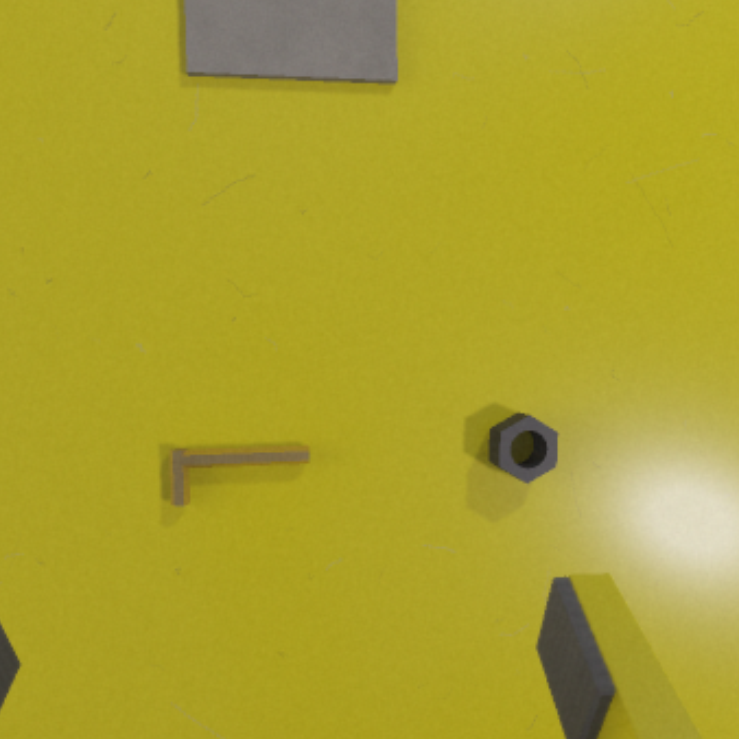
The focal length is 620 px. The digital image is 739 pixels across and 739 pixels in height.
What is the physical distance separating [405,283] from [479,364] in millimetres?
49

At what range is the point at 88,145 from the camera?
0.812 ft

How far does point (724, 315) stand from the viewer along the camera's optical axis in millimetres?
293

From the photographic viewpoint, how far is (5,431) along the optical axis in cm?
24.4

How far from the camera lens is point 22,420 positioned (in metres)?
0.245

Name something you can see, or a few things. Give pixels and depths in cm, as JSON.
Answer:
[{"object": "hex key", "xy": [224, 460], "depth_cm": 25.2}, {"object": "nut", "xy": [536, 458], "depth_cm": 27.3}]

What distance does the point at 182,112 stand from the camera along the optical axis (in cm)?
25.3

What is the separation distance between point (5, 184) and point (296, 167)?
0.116m

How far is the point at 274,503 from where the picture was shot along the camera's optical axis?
26.2 centimetres

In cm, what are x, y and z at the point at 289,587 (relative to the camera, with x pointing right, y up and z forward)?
(-3.5, -9.5, 26.4)

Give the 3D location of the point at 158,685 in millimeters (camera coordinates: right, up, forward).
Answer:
(-91, -136, 256)

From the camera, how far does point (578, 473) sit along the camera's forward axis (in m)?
0.283

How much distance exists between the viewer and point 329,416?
265 mm
